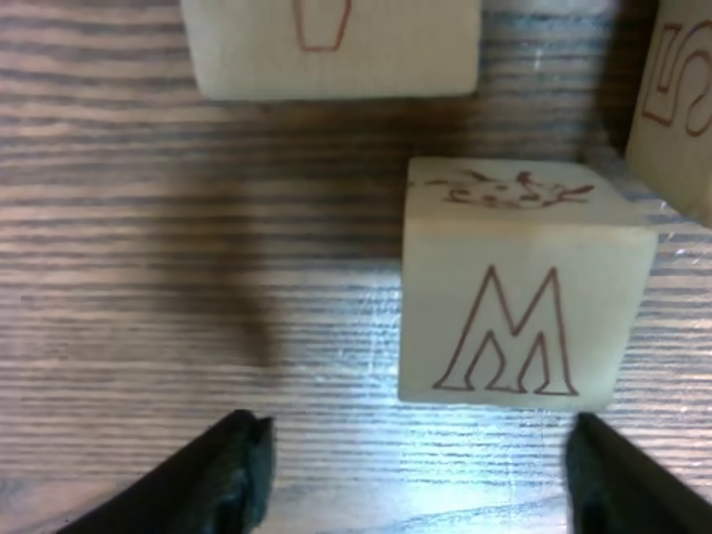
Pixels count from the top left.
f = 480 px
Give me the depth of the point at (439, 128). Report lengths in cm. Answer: 8.1 cm
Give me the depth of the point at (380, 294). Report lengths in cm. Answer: 9.7 cm
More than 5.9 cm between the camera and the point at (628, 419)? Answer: yes
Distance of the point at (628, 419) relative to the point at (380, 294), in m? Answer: 0.064 m
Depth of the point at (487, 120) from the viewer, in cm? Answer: 7.9 cm
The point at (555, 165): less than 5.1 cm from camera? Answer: no
